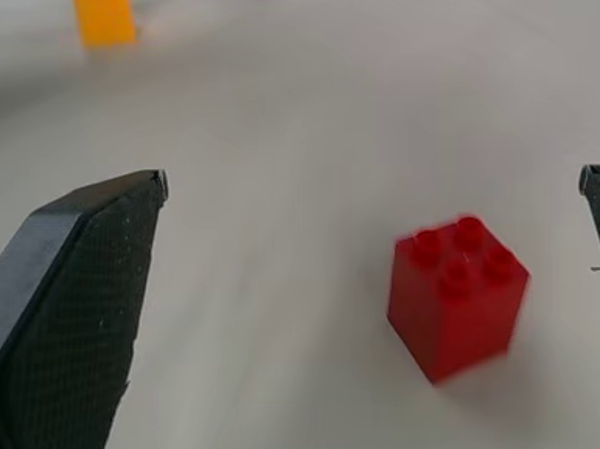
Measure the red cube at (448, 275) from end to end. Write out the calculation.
Physical size: about 4.6 cm
Opposite edges: (427, 228), (487, 359)
Size in the image = sqrt((487 - 427)^2 + (359 - 228)^2) = 144 px
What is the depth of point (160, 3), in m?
0.421
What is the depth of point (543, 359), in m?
0.197
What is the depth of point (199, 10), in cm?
41.6
